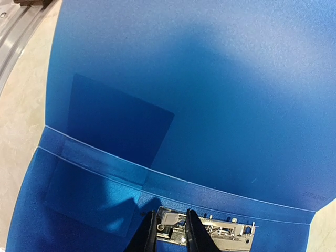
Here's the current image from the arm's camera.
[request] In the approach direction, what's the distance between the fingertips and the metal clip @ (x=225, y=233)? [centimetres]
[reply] 1.9 cm.
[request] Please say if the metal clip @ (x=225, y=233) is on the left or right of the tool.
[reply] Right.
